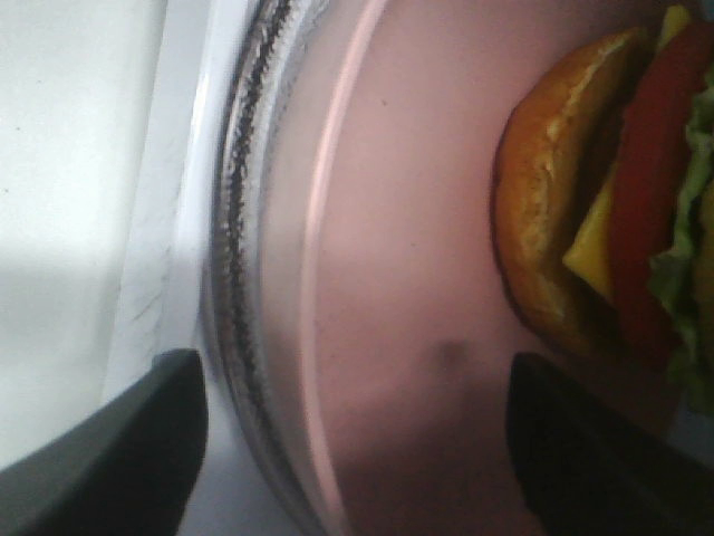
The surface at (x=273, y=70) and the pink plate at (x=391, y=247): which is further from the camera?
The pink plate at (x=391, y=247).
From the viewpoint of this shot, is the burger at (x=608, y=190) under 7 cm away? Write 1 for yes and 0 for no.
0
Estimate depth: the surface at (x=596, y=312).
16.8 cm.
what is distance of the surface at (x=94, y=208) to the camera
15.3 cm.
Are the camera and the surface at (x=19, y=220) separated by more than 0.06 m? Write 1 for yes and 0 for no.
1
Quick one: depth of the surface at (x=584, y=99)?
15.7 cm.
